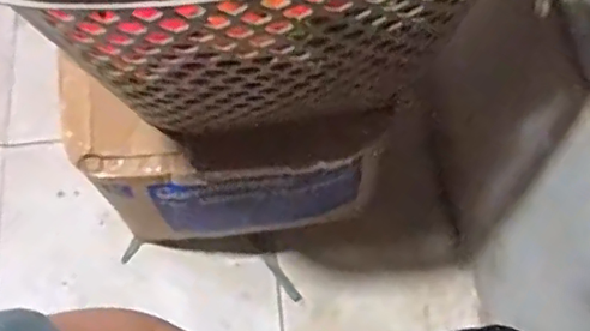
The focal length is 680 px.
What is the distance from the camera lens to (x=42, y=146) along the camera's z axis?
105.0cm

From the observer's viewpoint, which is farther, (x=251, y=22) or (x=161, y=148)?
(x=161, y=148)

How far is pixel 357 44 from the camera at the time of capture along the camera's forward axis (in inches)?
19.42

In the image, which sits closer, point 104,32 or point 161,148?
point 104,32

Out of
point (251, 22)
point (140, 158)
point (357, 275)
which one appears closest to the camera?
point (251, 22)

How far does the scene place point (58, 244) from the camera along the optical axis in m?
0.991

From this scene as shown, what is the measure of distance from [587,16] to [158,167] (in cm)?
44.1

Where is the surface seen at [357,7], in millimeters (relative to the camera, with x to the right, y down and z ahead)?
(41, -103, 435)

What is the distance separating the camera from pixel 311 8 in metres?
0.423

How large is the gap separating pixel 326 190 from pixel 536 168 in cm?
23.0

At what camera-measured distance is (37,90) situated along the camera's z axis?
3.503 ft

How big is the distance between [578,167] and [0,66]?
2.866 ft

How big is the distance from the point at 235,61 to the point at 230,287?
0.537 m

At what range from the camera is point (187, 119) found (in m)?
0.635

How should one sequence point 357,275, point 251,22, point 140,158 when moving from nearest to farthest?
point 251,22 < point 140,158 < point 357,275

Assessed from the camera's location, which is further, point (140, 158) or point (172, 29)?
point (140, 158)

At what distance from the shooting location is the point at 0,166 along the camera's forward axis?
1039 mm

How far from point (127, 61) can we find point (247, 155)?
228mm

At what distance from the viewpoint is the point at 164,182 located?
0.721m

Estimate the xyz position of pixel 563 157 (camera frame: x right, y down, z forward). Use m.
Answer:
(0.249, -0.008, 0.628)

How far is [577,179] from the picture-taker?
0.610m

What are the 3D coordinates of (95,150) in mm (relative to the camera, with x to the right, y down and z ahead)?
(-205, -16, 696)

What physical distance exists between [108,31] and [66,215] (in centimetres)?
64.6
